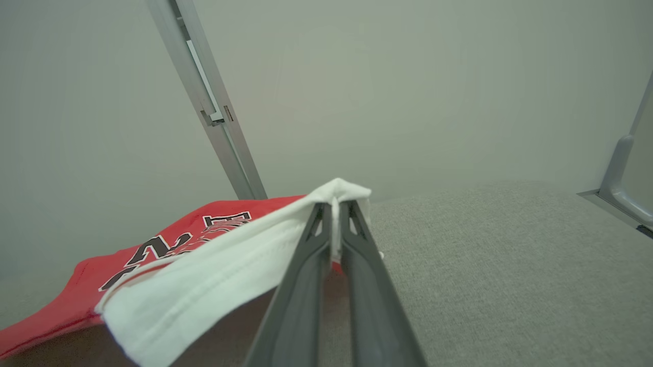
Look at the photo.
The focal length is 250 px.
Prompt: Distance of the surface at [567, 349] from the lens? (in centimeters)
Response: 16.7 centimeters

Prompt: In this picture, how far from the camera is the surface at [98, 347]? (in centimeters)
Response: 23.8 centimeters

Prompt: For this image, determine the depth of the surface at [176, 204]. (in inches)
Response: 25.8 inches

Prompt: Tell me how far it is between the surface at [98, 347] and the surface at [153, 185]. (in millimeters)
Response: 467 millimeters

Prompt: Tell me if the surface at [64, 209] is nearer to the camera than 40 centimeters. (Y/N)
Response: N

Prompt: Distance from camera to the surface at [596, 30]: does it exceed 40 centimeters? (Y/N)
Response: Y

